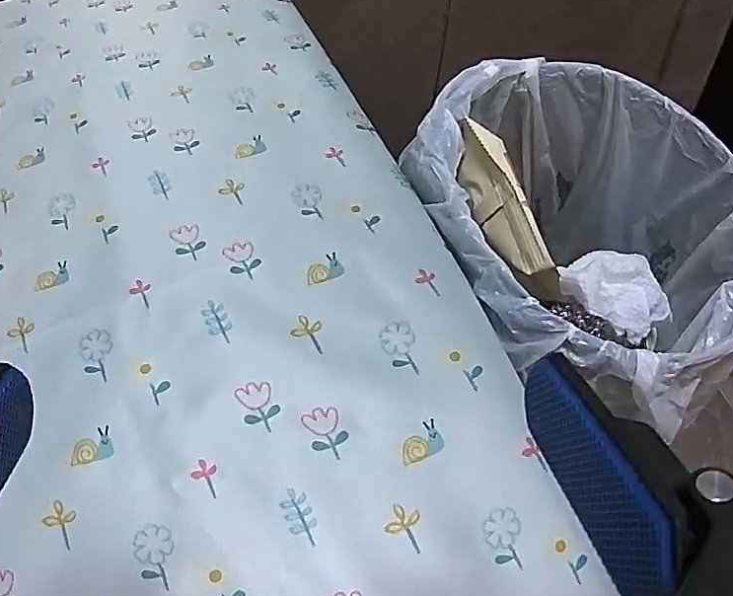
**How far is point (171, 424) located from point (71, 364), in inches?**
Just about 2.2 in.

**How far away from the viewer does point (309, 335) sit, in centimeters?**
It's 27.4 cm away.

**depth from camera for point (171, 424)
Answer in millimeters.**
Approximately 244 mm.

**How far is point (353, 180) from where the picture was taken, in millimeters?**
The camera is 331 mm from point (353, 180).

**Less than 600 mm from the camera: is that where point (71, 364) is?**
yes

